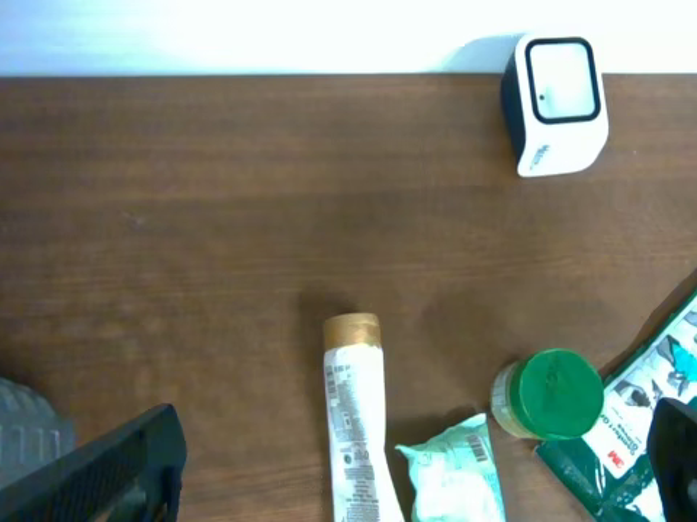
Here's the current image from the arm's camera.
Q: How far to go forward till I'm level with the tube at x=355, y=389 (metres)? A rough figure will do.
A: about 0.22 m
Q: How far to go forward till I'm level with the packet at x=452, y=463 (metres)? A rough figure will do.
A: about 0.19 m
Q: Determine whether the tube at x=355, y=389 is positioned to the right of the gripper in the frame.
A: no
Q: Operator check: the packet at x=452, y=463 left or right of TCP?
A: right
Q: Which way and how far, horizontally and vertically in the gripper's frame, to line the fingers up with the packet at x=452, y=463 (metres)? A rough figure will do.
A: right: 0.03 m, then down: 0.23 m
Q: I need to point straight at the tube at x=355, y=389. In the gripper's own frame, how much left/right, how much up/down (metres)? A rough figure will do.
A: left: 0.05 m, then down: 0.18 m
